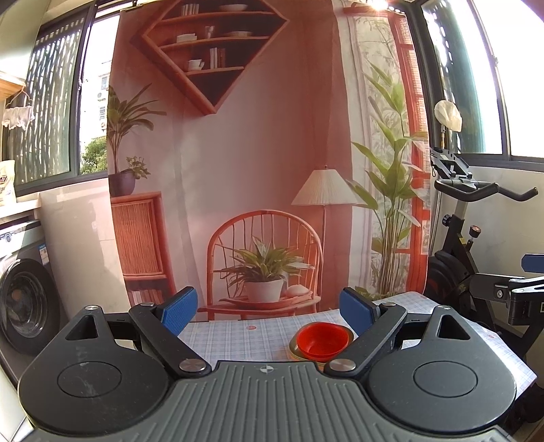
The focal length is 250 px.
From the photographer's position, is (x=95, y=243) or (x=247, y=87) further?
(x=95, y=243)

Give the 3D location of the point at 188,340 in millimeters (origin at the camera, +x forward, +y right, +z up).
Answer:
(657, -226, -317)

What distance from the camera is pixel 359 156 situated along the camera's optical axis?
84.8 cm

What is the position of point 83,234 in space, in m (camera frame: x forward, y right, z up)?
(1.088, -0.963, -0.023)

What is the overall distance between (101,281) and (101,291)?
0.231ft

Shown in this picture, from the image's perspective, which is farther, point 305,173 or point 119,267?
point 119,267

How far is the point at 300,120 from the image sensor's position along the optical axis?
79.6 cm

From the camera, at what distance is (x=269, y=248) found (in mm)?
883

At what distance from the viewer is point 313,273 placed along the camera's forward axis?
929 mm

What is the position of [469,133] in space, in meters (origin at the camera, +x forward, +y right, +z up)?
(1.120, 1.255, 0.597)

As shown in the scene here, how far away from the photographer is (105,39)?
1.000 meters

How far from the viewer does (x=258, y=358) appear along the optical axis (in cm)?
58.3

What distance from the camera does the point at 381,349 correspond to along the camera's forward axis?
6.7cm

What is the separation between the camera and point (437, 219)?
1260mm

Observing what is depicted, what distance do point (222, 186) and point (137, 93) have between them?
0.466 m

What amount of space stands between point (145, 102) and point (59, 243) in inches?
38.08

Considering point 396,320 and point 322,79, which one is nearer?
point 396,320

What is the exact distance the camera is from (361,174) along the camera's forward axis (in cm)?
86.3

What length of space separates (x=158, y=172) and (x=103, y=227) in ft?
1.943

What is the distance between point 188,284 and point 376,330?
87.7 cm

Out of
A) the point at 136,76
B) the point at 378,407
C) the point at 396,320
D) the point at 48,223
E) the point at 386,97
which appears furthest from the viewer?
the point at 48,223

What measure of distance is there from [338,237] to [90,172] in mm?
1333

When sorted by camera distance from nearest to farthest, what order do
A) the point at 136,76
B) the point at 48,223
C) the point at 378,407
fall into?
1. the point at 378,407
2. the point at 136,76
3. the point at 48,223
